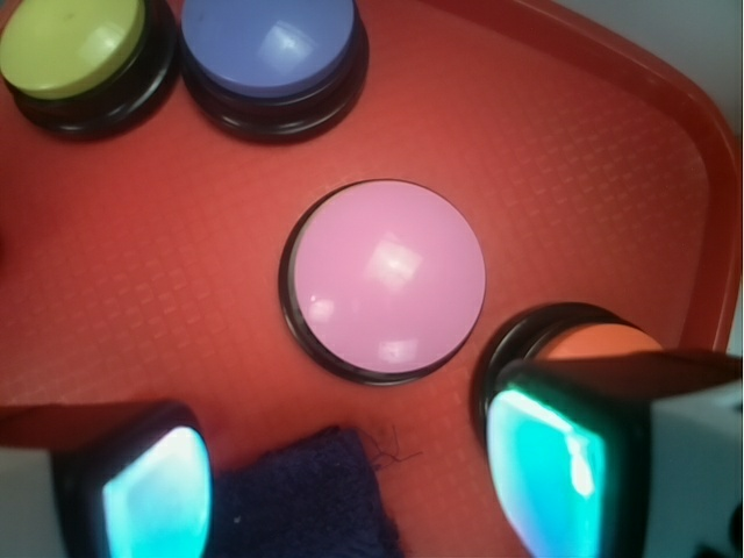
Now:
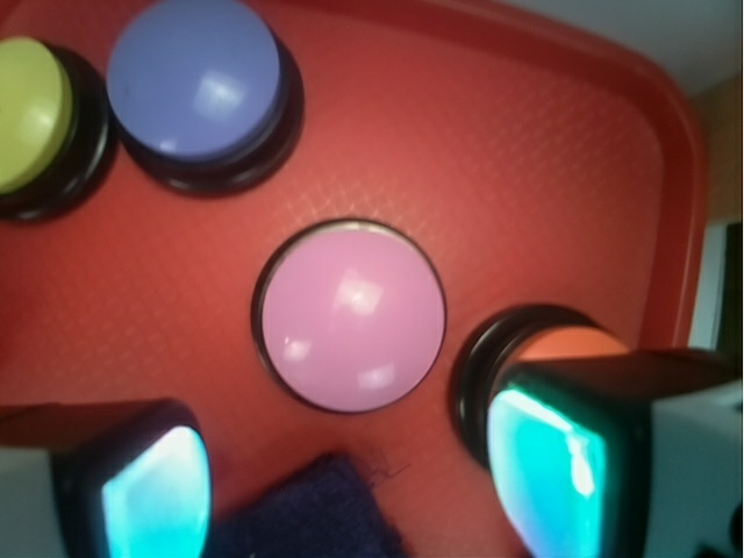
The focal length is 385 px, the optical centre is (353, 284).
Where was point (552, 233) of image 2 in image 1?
[597, 236]
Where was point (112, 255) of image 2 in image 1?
[149, 184]
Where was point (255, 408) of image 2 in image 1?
[266, 365]
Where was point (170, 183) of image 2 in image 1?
[222, 119]
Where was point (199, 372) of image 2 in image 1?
[215, 317]
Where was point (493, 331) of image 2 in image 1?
[527, 323]
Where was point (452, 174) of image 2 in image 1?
[503, 162]
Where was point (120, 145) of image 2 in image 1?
[179, 80]
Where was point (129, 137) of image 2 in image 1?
[193, 64]
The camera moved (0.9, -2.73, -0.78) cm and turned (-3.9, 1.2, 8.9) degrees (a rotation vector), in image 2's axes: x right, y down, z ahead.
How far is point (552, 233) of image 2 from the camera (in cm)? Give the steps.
In image 1: (597, 236)
Lens distortion: too large to triangulate
Estimated depth ≈ 18.6 cm
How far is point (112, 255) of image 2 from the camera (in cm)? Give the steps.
In image 1: (149, 184)
Lens distortion: too large to triangulate
Estimated depth ≈ 16.8 cm
